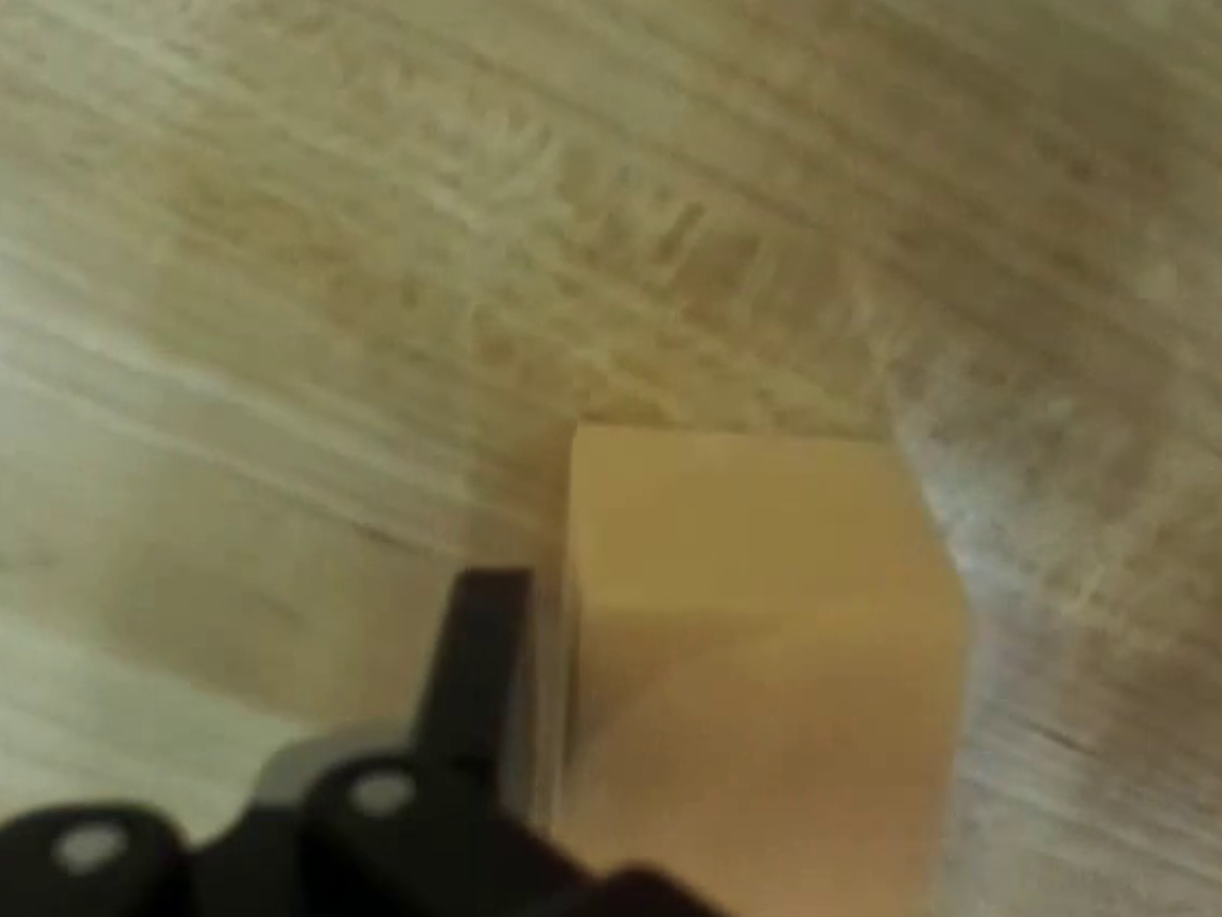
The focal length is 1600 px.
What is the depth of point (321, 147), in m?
0.160
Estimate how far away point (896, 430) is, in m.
0.180
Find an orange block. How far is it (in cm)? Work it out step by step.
Pixel: (750, 746)
Edge pixels: (560, 691), (954, 735)
Span in pixels = sqrt((954 - 560)^2 + (735 - 691)^2) = 396 px
Actual span: about 3.6 cm
Depth = focal length * actual span / span in pixels = 1600 * 3.6 / 396 = 14.5 cm
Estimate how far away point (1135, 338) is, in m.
0.180
